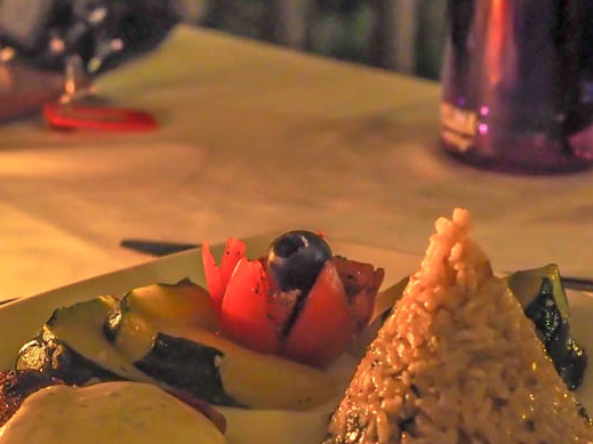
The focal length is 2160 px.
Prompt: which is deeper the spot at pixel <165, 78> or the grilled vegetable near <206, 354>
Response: spot at pixel <165, 78>

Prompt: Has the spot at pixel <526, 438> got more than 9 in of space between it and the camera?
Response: Yes.

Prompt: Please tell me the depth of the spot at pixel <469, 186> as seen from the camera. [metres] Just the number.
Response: 0.862

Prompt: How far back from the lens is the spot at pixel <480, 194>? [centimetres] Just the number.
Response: 85.3

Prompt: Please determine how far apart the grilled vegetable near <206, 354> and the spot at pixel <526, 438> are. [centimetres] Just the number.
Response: 10.3

